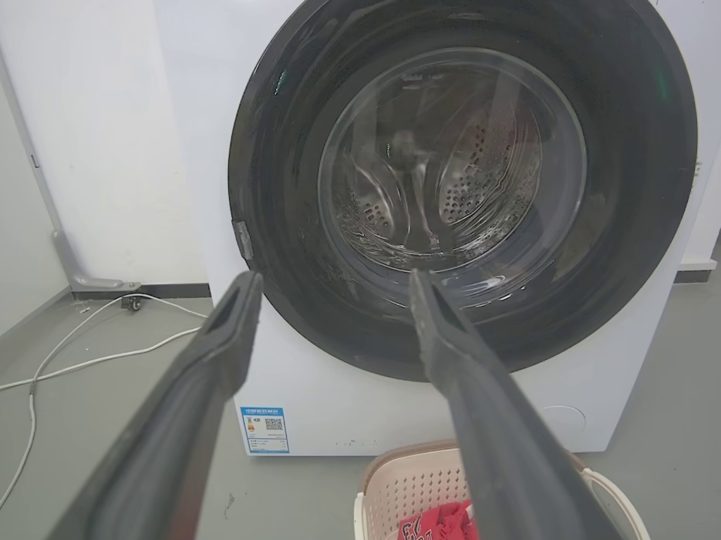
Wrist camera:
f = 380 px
The distance between the camera and the surface at (635,276) comes out to 44.6 centimetres.
The 3D distance between the surface at (635,276) and the surface at (374,282) comes to 31.0 centimetres.
From the viewpoint of this photo, the surface at (537,308) is 48.3 centimetres away.
The depth of the surface at (679,456) is 67.1 centimetres.
Of the surface at (498,343) and the surface at (432,71), the more distant from the viewpoint is the surface at (498,343).
The Euclidean distance from the surface at (498,343) to the surface at (679,456) measures 48.5 centimetres.
The z-distance from the camera to the surface at (156,259) is 114.2 centimetres.
From the lens, the surface at (374,282) is about 52.0 centimetres away.
